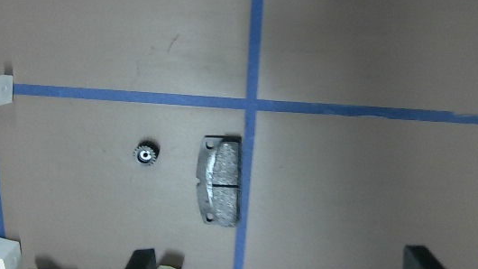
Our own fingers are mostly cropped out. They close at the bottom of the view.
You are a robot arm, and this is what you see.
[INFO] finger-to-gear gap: 0.240 m
